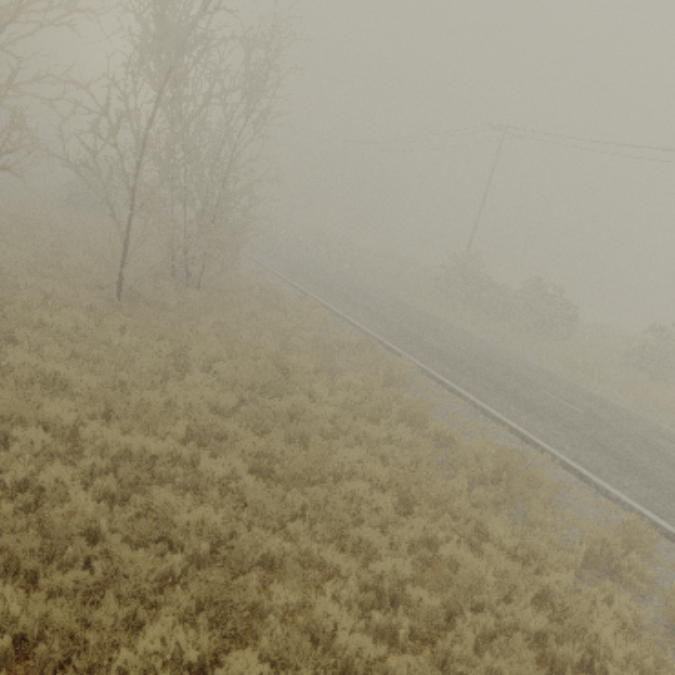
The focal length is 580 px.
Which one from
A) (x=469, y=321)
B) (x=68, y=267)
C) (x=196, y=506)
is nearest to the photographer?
(x=196, y=506)

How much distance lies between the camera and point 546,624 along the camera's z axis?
7.76m

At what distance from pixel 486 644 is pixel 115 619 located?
4.31 meters

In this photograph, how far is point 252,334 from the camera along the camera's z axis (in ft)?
60.2

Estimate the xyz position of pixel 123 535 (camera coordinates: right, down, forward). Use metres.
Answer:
(-2.62, 2.38, 7.62)

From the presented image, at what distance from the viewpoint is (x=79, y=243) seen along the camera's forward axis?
2555 cm

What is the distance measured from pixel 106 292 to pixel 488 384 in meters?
12.2

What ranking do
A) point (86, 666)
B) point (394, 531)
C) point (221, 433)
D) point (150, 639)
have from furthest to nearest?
point (221, 433)
point (394, 531)
point (150, 639)
point (86, 666)

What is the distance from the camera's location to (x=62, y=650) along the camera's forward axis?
216 inches

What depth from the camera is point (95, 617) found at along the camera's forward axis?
568cm

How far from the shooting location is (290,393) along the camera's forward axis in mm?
14104

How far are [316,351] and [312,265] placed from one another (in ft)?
70.7

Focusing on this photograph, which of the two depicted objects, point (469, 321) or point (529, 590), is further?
point (469, 321)

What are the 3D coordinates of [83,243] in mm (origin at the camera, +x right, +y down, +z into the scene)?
(-10884, -4135, 25196)

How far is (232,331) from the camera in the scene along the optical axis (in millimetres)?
16757

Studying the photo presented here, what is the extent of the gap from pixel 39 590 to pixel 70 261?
16.6 m

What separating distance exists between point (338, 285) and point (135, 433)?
22395 millimetres

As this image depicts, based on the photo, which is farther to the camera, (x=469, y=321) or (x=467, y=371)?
(x=469, y=321)

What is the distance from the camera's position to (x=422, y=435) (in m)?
13.6

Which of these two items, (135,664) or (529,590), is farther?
(529,590)

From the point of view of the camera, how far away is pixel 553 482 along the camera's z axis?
12.5 m

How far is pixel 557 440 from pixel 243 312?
33.2 ft

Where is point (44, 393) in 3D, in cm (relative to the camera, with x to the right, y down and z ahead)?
(-508, 91, 1055)
